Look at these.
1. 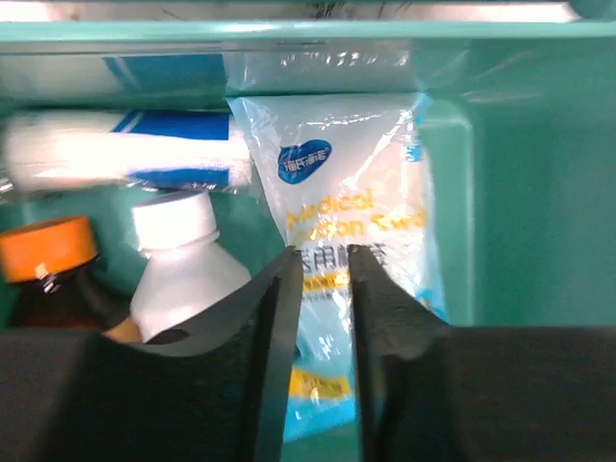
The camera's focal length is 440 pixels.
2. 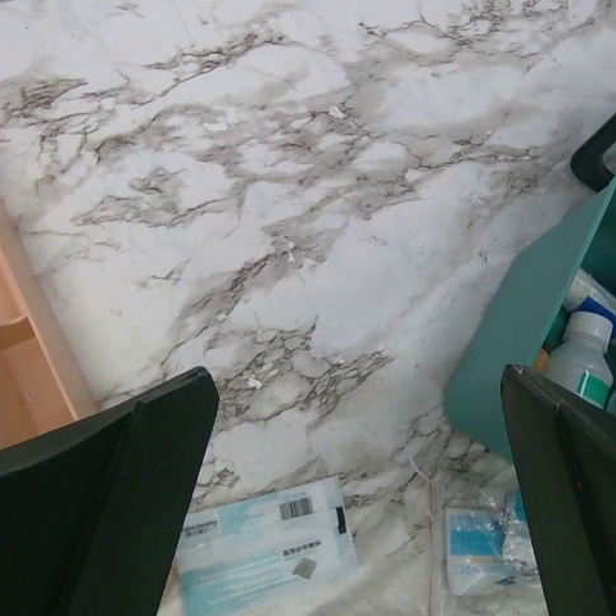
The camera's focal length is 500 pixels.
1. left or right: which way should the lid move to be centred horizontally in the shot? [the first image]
Right.
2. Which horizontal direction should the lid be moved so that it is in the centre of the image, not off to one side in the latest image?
Left.
